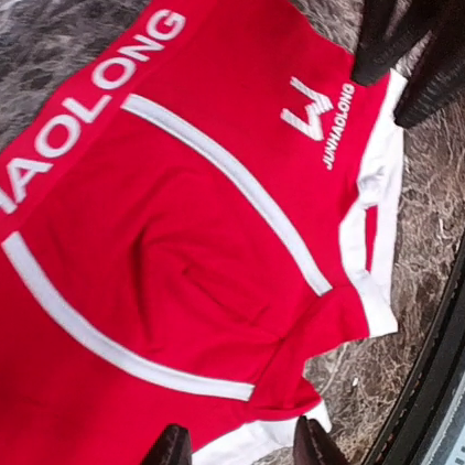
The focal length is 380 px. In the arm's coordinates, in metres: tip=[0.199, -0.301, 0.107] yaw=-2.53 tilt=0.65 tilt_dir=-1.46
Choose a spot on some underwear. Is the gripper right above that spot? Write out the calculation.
Underwear: at (181, 236)
Going straight down, the gripper lands at: (179, 372)
Gap right in the image ~ 0.001 m
Gap up in the image ~ 0.066 m
Image right, in the arm's axes = (cos(yaw), sin(yaw)) = (cos(-2.53), sin(-2.53)) = (-0.819, -0.574)
Image up, in the arm's axes = (-sin(yaw), cos(yaw)) = (0.574, -0.819)
Move = gap right * image right + gap up * image up = 0.001 * (-0.819, -0.574) + 0.066 * (0.574, -0.819) = (0.037, -0.055) m
New position = tip + move = (0.199, -0.301) + (0.037, -0.055) = (0.236, -0.356) m
Distance to move = sqrt(0.037**2 + (-0.055)**2) = 0.066 m
Lined up (within 0.02 m)? 0.066 >= 0.02, so no
